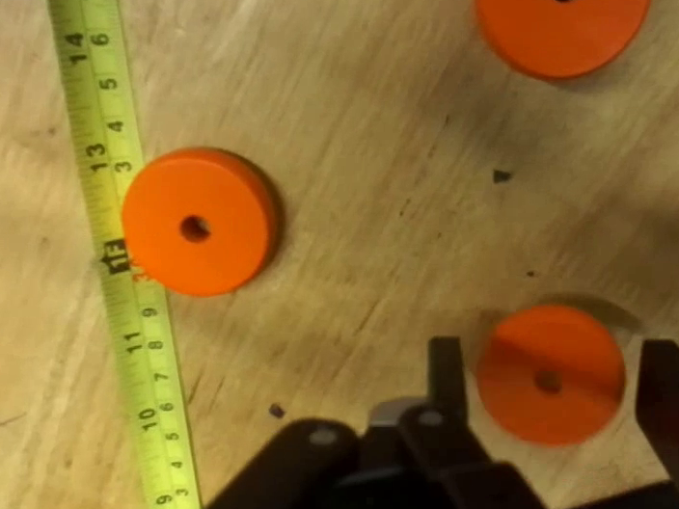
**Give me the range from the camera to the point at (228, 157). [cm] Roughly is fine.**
18 cm

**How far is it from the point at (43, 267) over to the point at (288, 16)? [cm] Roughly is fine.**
9 cm

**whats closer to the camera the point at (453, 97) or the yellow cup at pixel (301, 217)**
I don't see any yellow cup in this image.

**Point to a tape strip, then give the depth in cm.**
(144, 363), 20 cm

